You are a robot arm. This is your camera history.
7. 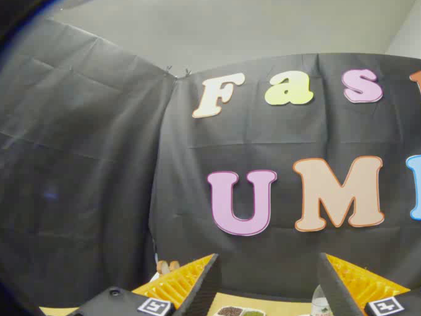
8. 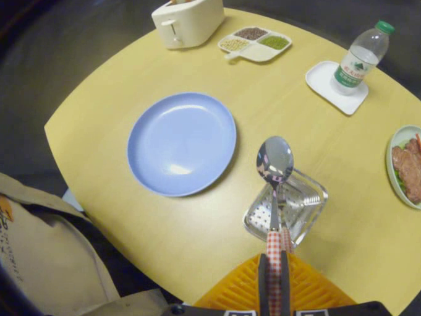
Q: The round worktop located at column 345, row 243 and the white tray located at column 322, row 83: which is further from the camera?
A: white tray
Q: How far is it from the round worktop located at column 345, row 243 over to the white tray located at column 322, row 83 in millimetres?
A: 396
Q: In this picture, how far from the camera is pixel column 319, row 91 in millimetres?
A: 367
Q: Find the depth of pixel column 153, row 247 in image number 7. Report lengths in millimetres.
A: 993
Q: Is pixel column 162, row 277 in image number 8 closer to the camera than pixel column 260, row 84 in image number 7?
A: Yes.
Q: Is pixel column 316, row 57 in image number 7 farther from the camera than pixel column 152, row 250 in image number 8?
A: Yes.
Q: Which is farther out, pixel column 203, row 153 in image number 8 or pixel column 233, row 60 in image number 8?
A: pixel column 233, row 60 in image number 8
